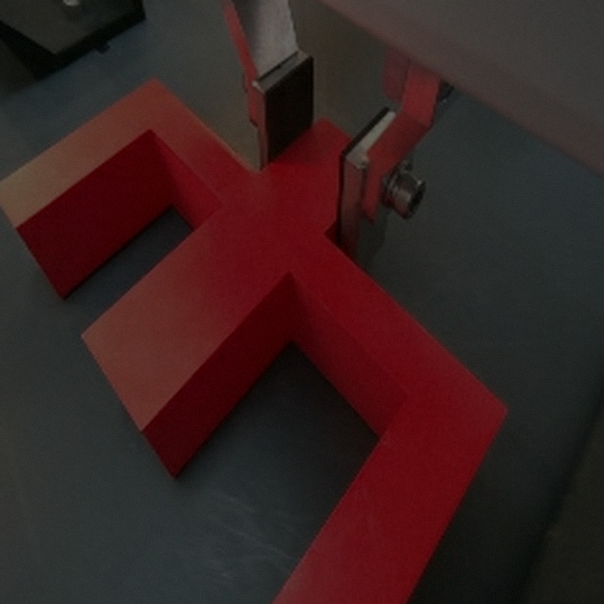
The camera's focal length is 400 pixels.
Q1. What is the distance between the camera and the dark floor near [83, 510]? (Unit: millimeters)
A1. The camera is 118 mm from the dark floor near [83, 510].

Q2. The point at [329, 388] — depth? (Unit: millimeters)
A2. It's roughly 136 mm from the lens.

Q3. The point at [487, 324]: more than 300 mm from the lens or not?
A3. No

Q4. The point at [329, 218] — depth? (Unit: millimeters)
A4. About 139 mm.

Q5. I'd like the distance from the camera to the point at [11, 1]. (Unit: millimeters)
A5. The point at [11, 1] sits about 236 mm away.

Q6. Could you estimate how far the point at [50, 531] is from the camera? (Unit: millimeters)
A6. Roughly 116 mm.

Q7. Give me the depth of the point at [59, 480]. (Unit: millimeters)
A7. I'd say 122 mm.

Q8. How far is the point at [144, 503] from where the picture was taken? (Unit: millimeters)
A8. About 119 mm.

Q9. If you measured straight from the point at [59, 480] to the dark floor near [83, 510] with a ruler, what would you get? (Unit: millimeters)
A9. Around 12 mm, point to point.

